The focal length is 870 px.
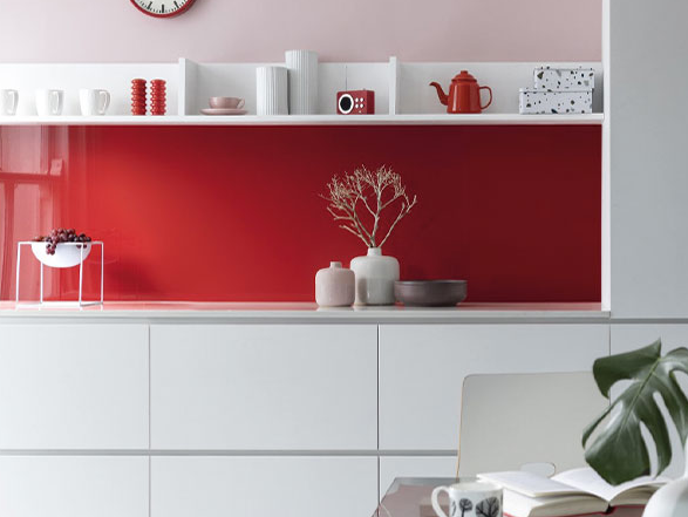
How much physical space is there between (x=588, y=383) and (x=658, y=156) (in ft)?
3.94

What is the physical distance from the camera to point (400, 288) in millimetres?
3215

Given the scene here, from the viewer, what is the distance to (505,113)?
11.6ft

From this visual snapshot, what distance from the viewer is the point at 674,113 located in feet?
9.95

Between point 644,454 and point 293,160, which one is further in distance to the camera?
point 293,160

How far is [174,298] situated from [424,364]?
3.92 feet

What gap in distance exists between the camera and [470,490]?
1246mm

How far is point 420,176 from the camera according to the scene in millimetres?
3575

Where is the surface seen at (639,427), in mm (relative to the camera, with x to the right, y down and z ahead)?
(370, 212, 1082)

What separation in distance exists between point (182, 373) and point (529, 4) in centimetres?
203

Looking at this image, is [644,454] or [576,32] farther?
[576,32]

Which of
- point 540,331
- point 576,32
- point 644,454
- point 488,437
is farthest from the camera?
point 576,32

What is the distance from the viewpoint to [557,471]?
216 centimetres

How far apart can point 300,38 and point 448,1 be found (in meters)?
0.63

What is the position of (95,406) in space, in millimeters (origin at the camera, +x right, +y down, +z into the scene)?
(-881, 523, 3067)

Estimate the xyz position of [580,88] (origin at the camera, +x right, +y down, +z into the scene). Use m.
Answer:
(0.89, -0.64, 3.24)

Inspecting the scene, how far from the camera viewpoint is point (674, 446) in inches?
118

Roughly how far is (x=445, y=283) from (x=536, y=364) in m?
0.43

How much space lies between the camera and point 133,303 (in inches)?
141

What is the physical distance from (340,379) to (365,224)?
0.81 m

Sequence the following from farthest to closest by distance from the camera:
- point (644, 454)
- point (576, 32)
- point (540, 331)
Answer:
point (576, 32) → point (540, 331) → point (644, 454)

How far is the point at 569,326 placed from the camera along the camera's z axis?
3.01m

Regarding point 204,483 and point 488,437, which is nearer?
point 488,437
